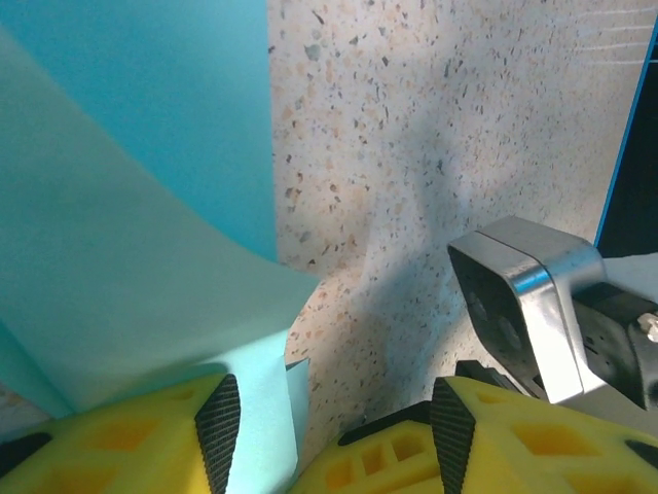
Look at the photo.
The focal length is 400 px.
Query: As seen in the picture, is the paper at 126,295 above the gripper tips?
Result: yes
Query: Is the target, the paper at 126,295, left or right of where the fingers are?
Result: left
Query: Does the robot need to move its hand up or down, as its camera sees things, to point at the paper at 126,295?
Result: up
